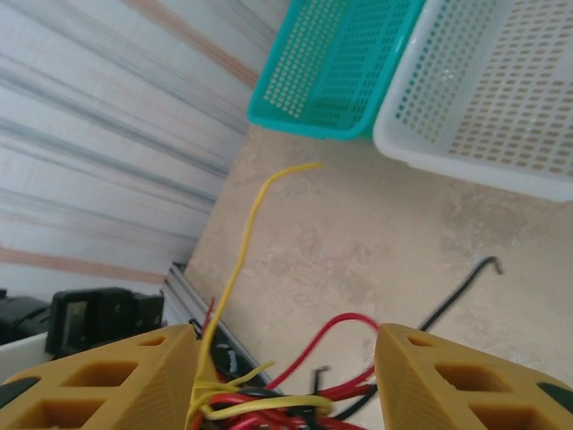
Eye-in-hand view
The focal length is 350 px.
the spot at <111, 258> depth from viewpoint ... 76.4 cm
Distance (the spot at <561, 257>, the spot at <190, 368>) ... 39.4 cm
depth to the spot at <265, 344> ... 58.5 cm
